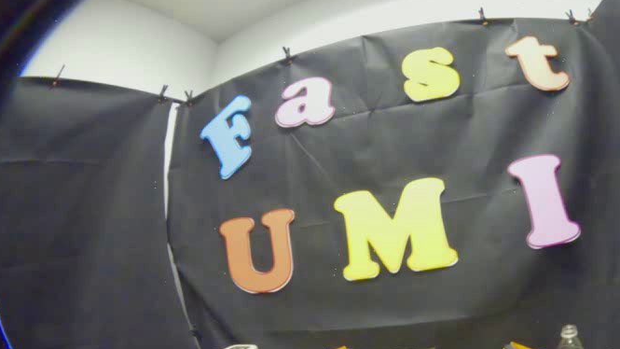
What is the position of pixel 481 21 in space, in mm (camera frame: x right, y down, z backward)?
(619, -787, -975)

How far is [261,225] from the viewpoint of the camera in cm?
103.9

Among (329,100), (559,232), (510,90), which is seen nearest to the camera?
(559,232)

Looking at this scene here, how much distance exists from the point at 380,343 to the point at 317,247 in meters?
0.404

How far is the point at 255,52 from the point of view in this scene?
150.4 cm

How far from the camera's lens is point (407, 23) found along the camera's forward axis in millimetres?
1147

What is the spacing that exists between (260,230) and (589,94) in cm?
128.2

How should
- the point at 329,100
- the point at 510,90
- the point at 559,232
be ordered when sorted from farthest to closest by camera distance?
the point at 329,100 → the point at 510,90 → the point at 559,232

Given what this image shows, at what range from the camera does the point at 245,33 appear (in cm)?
168.4

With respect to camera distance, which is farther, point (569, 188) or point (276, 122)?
point (276, 122)

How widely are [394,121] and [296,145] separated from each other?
36.1 cm

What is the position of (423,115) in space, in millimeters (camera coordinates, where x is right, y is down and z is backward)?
(366, -239, -948)

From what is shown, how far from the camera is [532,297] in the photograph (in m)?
0.598

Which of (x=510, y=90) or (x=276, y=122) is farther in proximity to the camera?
(x=276, y=122)

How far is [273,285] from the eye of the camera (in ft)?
3.123

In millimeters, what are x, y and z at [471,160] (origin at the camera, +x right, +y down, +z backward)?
(490, -63, -831)

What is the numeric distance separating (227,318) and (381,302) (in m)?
0.583

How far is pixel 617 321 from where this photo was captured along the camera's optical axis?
16.21 inches

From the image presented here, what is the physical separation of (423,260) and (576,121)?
2.416 ft

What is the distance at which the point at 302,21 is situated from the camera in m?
1.494

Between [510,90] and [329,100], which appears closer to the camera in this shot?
[510,90]

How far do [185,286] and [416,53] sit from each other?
131.3 cm

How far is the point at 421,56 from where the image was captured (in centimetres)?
102.7
